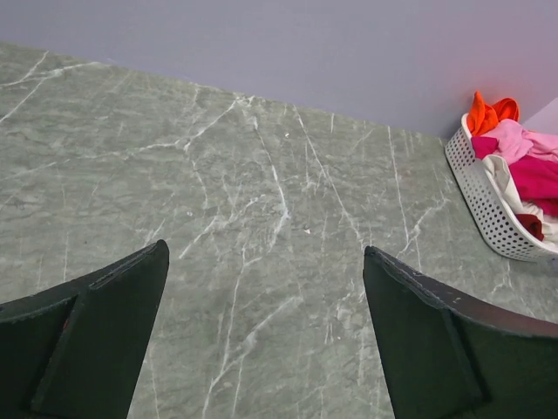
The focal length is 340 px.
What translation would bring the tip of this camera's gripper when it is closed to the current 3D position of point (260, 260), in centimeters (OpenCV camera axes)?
(-1.8, 4.8, 31.3)

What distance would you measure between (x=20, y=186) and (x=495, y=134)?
31.56 inches

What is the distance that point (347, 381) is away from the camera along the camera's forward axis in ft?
1.375

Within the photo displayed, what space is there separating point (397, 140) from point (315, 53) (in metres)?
0.281

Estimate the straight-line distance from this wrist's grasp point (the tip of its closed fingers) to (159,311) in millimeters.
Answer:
279

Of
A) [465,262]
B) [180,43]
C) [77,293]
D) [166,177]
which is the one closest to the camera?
[77,293]

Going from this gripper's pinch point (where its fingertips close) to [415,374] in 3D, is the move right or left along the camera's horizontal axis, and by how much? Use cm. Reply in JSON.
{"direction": "right", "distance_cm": 4.4}

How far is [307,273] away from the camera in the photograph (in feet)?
1.576

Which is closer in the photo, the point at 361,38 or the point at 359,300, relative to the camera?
the point at 359,300

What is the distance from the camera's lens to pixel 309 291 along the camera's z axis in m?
0.465

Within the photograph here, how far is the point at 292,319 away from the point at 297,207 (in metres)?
0.178

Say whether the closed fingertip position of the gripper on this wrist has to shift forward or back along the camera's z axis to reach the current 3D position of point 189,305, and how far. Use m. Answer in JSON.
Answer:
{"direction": "forward", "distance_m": 0.246}

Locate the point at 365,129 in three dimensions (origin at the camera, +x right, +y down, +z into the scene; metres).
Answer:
(0.189, -0.176, 0.733)

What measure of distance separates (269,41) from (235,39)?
0.057 metres

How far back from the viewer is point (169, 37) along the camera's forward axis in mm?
535

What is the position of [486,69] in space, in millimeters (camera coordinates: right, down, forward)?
(426, -290, 687)

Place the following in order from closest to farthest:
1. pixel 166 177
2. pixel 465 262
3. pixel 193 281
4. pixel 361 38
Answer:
pixel 193 281 → pixel 166 177 → pixel 361 38 → pixel 465 262

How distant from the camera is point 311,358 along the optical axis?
0.417 metres

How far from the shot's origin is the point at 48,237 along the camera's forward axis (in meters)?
0.374

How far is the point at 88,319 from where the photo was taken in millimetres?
89

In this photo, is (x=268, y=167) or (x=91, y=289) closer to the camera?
(x=91, y=289)

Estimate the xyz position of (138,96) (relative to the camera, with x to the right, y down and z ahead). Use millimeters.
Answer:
(-220, -182, 535)

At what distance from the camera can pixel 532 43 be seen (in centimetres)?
65.1

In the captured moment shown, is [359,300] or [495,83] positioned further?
[495,83]

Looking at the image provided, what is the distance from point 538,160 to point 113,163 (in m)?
0.732

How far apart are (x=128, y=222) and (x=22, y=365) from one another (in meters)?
0.378

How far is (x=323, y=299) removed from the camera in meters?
0.467
